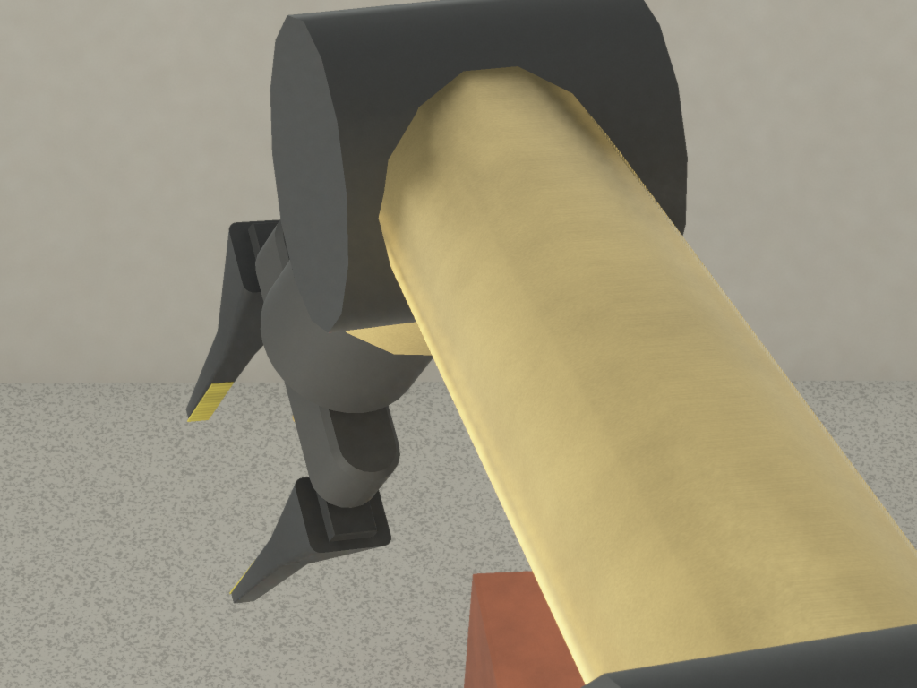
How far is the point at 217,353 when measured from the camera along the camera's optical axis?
1248mm

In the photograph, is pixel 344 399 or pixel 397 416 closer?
pixel 344 399

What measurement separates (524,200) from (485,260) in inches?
1.07

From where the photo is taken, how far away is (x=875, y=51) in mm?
3225

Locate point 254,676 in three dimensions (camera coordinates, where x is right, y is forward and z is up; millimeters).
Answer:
(-199, 3032, -325)

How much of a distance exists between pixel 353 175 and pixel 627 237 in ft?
0.516

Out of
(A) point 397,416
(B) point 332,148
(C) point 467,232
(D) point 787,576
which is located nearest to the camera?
(D) point 787,576

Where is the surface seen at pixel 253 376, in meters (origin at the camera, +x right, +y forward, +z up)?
(-0.225, 3.411, -0.036)

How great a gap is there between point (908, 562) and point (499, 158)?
0.930ft

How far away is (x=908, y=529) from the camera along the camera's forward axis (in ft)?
10.738

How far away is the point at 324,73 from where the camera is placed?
985mm

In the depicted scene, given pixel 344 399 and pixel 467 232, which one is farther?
pixel 344 399

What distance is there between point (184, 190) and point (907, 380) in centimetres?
84.9

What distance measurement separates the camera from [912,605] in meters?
0.638

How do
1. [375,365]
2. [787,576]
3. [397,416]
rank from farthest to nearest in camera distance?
[397,416] > [375,365] > [787,576]

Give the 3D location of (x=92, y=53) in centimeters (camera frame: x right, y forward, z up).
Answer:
(-37.2, 315.1, 29.5)

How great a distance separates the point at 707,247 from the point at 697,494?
2.677 metres

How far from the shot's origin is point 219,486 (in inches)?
128.57

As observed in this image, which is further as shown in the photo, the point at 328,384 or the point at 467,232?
the point at 328,384

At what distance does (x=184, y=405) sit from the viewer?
3376mm

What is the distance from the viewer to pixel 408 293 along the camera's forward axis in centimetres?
94.4

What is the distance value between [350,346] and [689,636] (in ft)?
1.511

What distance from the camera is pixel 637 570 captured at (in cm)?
68.5
